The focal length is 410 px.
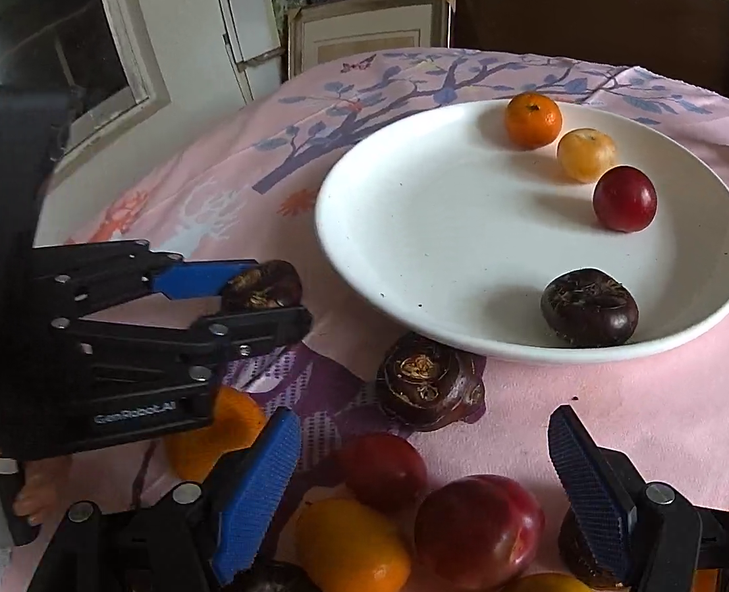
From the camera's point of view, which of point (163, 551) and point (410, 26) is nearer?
point (163, 551)

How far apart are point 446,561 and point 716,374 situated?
5.94 inches

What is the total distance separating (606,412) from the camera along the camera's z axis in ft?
0.465

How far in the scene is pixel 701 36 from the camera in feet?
1.912

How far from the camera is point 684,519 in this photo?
1.99 inches

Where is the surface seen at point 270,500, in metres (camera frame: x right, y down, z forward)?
(-0.025, 0.051, 0.093)

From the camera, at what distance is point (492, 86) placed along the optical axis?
16.13 inches

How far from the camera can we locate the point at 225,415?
0.480 ft

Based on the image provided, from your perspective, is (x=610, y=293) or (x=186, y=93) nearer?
(x=610, y=293)

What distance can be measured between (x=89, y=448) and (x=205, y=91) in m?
1.432

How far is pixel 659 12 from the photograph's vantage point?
2.050 feet

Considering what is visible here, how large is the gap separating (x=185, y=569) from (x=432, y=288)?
16.8cm

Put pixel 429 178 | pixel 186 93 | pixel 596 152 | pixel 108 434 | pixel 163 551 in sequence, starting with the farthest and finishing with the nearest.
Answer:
pixel 186 93 > pixel 429 178 > pixel 596 152 > pixel 108 434 > pixel 163 551

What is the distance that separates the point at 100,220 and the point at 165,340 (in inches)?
13.61

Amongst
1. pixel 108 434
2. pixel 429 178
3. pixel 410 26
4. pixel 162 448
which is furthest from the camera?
pixel 410 26

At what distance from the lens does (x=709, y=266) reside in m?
0.156

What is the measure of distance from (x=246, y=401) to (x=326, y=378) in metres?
0.045

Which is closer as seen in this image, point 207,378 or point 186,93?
point 207,378

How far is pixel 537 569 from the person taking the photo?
4.27 inches

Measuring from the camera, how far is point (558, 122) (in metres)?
0.256

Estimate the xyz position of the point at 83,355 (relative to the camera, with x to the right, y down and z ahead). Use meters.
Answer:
(-0.090, 0.017, 0.105)

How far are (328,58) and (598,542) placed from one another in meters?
1.493

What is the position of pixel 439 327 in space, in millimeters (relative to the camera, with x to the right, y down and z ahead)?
(27, 12, 147)
